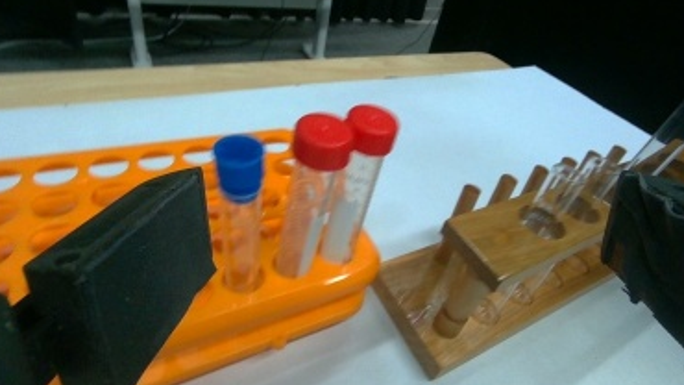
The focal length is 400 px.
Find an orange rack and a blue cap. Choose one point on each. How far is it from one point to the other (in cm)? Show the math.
Orange rack: at (43, 193), depth ≈ 18.6 cm
Blue cap: at (239, 149), depth ≈ 13.0 cm
Offset in the image plane ≈ 11.1 cm
Depth offset = 18.6 − 13.0 = 5.6 cm
Distance = √(offset in the image plane² + depth offset²) = √(11.1² + 5.6²) = 12.4 cm
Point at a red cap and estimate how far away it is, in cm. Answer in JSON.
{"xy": [372, 121], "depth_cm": 15.2}
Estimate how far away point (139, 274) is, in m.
0.062
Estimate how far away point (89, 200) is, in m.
0.187
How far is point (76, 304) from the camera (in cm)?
5.2
